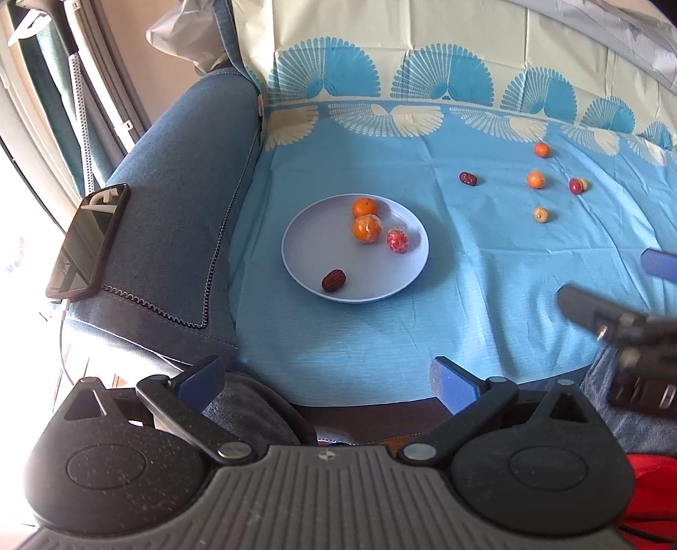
Width-wise, the white plate comes in at 7.9 inches.
Looking at the white plate and the black phone, what sits nearer the lens is the black phone.
